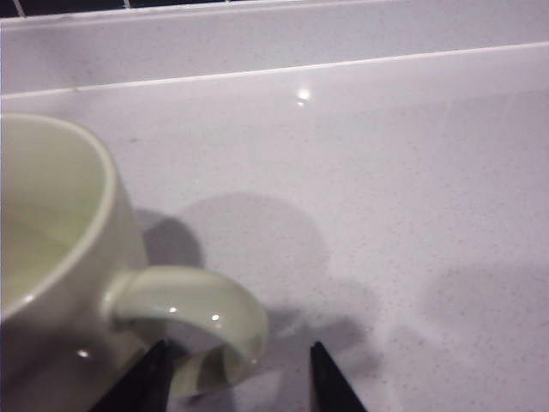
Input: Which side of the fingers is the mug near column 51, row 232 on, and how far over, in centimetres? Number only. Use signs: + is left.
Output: +8
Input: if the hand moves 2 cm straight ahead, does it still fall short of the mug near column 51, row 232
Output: Yes
